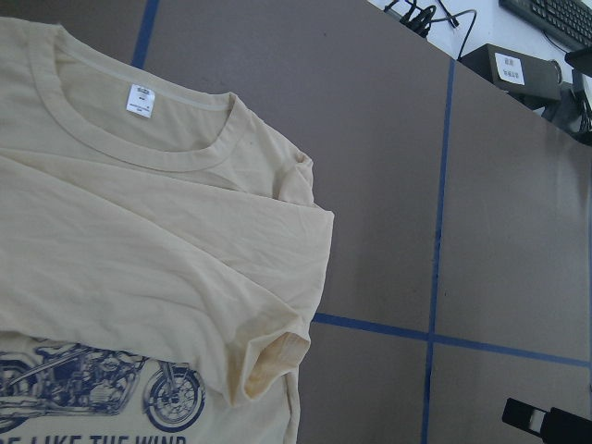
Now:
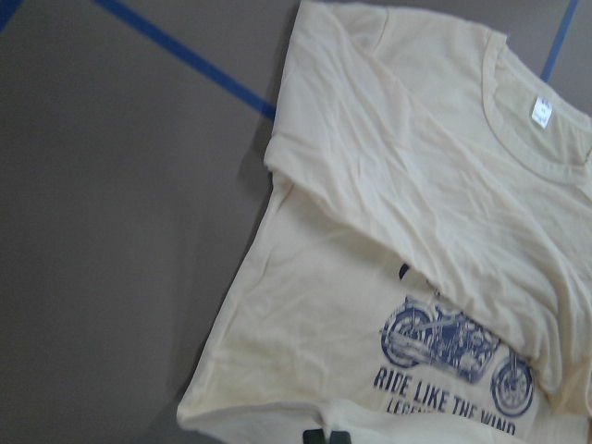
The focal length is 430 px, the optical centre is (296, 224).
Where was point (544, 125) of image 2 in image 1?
[148, 114]
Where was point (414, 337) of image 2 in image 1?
[9, 393]
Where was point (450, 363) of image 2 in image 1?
[76, 404]
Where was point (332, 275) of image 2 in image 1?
out of view
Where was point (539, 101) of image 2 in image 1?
[135, 89]
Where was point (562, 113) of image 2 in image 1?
[172, 96]
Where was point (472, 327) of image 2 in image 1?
[99, 355]
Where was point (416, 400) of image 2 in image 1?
out of view
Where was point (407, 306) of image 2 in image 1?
out of view
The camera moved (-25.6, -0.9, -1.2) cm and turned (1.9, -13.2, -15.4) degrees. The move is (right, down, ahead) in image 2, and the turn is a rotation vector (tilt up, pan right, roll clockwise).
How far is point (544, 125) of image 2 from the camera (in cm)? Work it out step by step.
In image 1: (148, 114)
Lens distortion: small
Corrected for the turn = (148, 114) rotated by (-1.9, 13.2, 15.4) degrees = (282, 113)
Shift in x = 282 - 544 = -262 px
Pixels from centre = 282 - 296 = -14 px
Depth = (focal length * move right - pixels from centre * move ahead) / shift = (430 * (-25.6) - (-14) * (-1.2)) / (-262) = (-11008 - 16.8) / (-262) = -11024.8 / (-262) = 42.1 cm
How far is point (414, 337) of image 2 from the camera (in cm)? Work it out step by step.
In image 1: (9, 393)
Lens distortion: small
Corrected for the turn = (9, 393) rotated by (-1.9, 13.2, 15.4) degrees = (101, 327)
Shift in x = 101 - 414 = -313 px
Pixels from centre = 101 - 296 = -195 px
Depth = (focal length * move right - pixels from centre * move ahead) / shift = (430 * (-25.6) - (-195) * (-1.2)) / (-313) = (-11008 - 234) / (-313) = -11242 / (-313) = 35.9 cm
